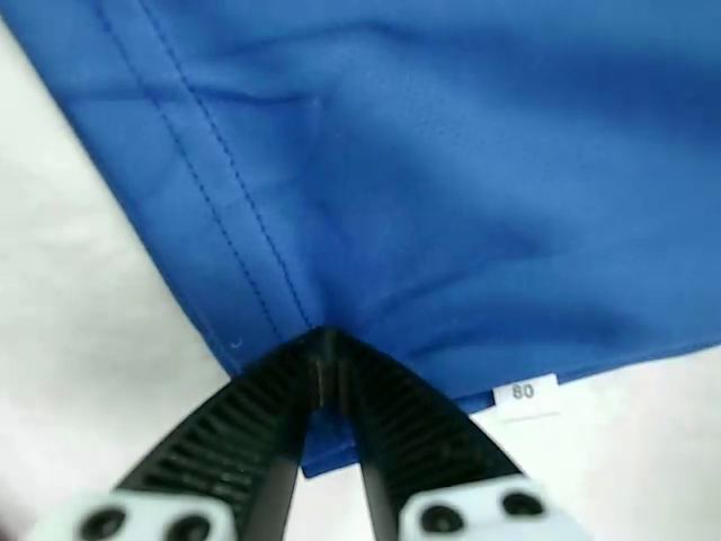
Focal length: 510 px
In this image, the depth of the small white size label located at [521, 392] is roughly 13.1 cm.
The z-distance from the camera to the blue fabric located at [451, 169] is 11.6 cm.
distance from the blue fabric located at [451, 169] to pixel [566, 283] is roughly 4.1 cm
The z-distance from the camera to pixel [427, 347] is 12.9 cm.
Of pixel [305, 21] and pixel [319, 289], the one nearer the lens is pixel [305, 21].
The distance between the lens and pixel [123, 50] is 10.3 cm.
